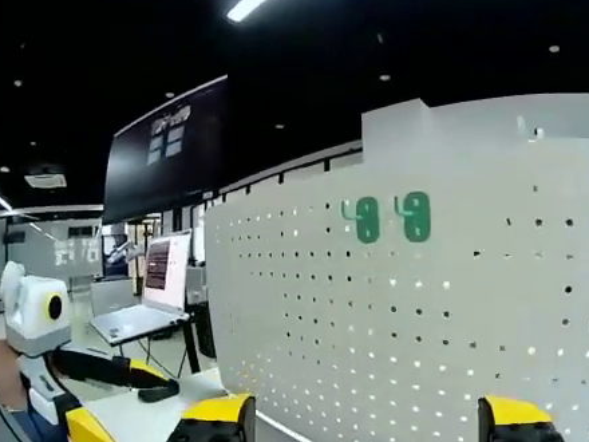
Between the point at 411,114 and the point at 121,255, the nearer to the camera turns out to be the point at 411,114.
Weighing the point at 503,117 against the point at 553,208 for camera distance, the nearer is the point at 553,208.
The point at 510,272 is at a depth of 17cm.
